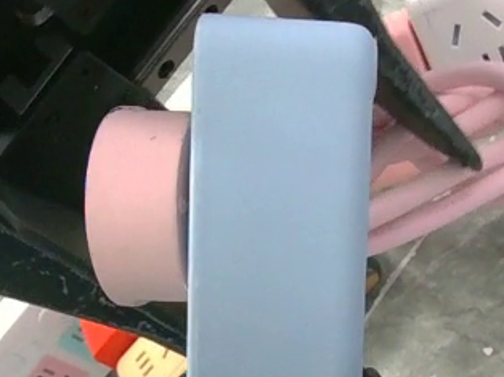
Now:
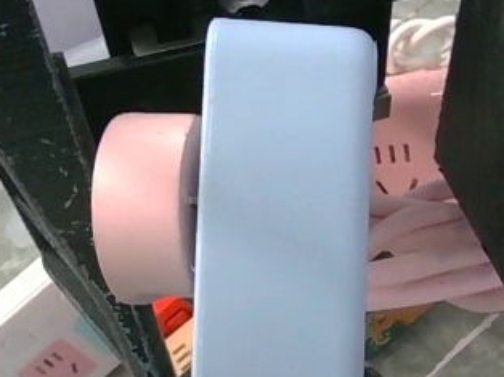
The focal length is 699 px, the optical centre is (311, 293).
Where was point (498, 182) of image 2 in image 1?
moved
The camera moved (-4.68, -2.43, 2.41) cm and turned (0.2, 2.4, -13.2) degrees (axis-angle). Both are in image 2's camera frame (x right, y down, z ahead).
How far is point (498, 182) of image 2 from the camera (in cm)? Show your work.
Same point in image 1: it moved, so can't triangulate
Depth by eye ≈ 17.0 cm
